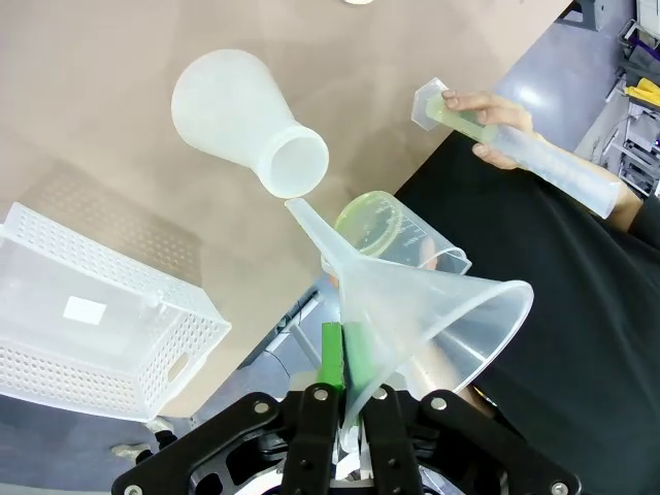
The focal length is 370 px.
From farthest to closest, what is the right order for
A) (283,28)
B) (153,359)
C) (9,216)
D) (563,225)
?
(153,359)
(563,225)
(283,28)
(9,216)

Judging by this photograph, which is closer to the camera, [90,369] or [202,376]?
[90,369]

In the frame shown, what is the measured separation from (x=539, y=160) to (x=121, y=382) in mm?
607

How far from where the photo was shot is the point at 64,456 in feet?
5.802

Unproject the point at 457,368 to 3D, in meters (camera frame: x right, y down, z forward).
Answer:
(0.057, 0.053, 0.158)

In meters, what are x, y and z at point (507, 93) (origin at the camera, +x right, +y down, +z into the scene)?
(1.102, -0.999, 2.037)

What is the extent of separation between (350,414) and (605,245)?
457 millimetres

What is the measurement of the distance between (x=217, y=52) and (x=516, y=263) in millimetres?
440

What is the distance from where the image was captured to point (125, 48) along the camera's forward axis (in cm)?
25.7

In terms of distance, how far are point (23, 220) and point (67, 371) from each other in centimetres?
23.7

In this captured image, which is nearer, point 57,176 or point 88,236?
point 57,176

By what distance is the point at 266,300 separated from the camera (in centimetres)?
54.8

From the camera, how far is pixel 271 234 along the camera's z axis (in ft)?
1.574

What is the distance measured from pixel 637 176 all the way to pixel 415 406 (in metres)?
6.167

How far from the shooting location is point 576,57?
223.7 centimetres

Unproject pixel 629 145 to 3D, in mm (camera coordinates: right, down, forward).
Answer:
(4183, -1497, 3940)

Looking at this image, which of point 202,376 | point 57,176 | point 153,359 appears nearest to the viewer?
point 57,176

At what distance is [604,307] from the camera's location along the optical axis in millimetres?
373

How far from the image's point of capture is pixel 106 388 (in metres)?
0.428

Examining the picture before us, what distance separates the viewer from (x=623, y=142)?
4.070 m

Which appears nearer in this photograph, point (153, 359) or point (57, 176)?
point (57, 176)

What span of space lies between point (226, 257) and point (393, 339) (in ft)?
1.239

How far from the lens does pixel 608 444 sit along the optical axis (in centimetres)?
31.5
